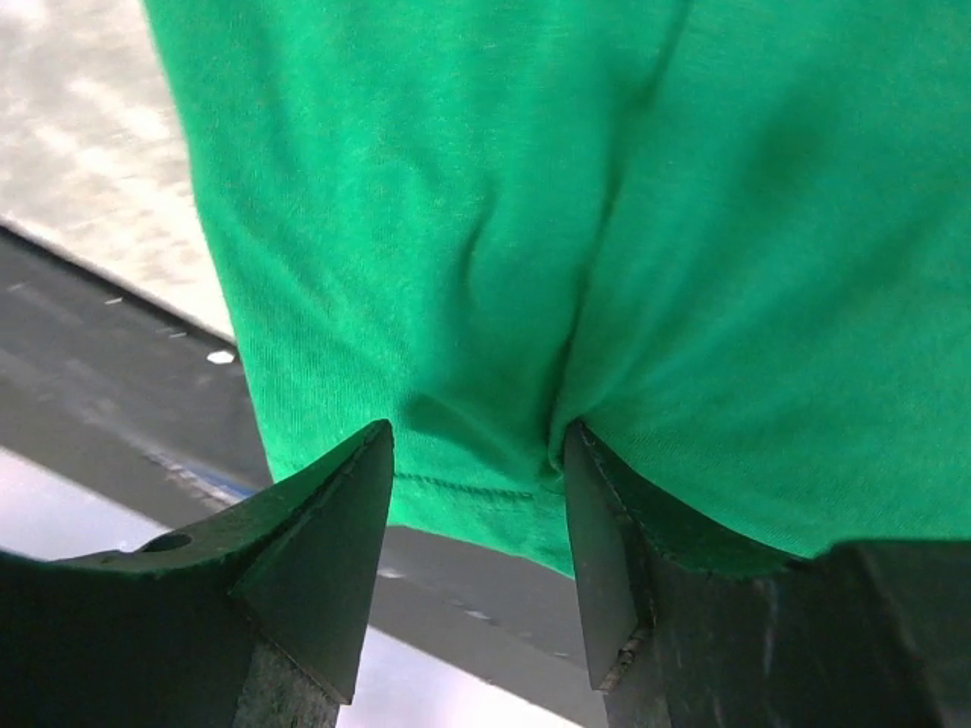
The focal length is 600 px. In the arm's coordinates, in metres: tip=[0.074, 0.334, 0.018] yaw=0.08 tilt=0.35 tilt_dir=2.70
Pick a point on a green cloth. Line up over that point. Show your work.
Green cloth: at (672, 223)
Where the gripper would land: (476, 434)
Gap right in the image ≈ 0.036 m
Gap up in the image ≈ 0.057 m
Image right, in the arm's axes = (cos(yaw), sin(yaw)) = (cos(0.08), sin(0.08)) = (0.997, 0.080)
Image up, in the arm's axes = (-sin(yaw), cos(yaw)) = (-0.080, 0.997)
Move = gap right · image right + gap up · image up = 0.036 · (0.997, 0.080) + 0.057 · (-0.080, 0.997) = (0.031, 0.060) m
Goal = tip + move = (0.074, 0.334) + (0.031, 0.060) = (0.105, 0.394) m
Length of the move = √(0.031² + 0.060²) = 0.068 m
Lined up before the move (within 0.02 m)? 0.068 ≥ 0.02, so no
